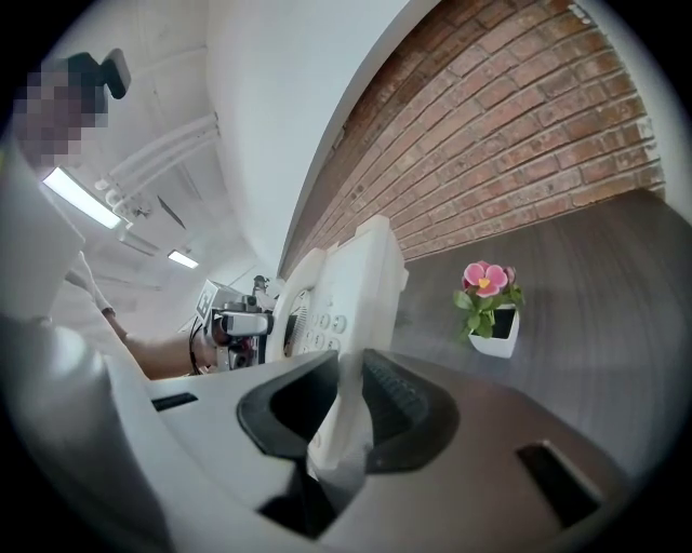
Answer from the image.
Of the spot at <475, 310> and the spot at <354, 378>, the one nearer the lens is the spot at <354, 378>.
From the spot at <475, 310> to the spot at <354, 378> it is 19cm.
Between the spot at <487, 331> and the spot at <381, 208>, the nearer to the camera turns out to be the spot at <487, 331>.
From the camera's viewpoint, the farther of the spot at <208, 268> and the spot at <443, 216> is the spot at <208, 268>.
The spot at <247, 259> is at a depth of 401cm.
The actual distance between the spot at <443, 216> and the spot at <487, 331> is close to 52cm.
